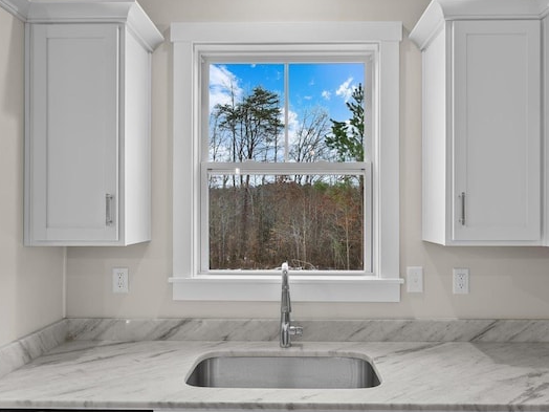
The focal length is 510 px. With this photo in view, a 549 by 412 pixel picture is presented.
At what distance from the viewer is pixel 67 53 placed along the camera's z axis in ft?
6.41

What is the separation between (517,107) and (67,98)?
168 centimetres

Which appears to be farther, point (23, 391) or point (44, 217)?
point (44, 217)

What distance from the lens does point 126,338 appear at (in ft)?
7.40

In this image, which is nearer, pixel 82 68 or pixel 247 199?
pixel 82 68

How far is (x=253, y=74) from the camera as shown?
2.41m

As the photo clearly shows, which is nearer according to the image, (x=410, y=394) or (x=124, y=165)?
(x=410, y=394)

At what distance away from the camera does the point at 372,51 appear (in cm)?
233

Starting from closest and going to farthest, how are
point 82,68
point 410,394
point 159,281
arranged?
point 410,394 < point 82,68 < point 159,281

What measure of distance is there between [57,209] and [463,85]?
1.59m

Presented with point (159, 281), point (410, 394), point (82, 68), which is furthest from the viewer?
point (159, 281)

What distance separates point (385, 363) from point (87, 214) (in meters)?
1.25

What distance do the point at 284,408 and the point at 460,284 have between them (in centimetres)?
107

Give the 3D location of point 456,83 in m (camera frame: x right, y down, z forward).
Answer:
(0.68, -0.46, 1.91)

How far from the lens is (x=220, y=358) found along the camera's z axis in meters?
2.09

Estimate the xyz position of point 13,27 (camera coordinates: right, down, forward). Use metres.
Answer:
(-0.95, -0.65, 1.90)

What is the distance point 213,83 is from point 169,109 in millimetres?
259

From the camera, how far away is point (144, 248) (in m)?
2.29

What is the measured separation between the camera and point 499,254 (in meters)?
2.22

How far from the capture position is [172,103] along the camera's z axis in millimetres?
2295

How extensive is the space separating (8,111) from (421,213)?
5.53 ft

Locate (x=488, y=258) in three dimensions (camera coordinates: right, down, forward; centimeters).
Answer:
(94, 23, 222)

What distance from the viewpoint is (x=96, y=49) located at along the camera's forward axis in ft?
6.36
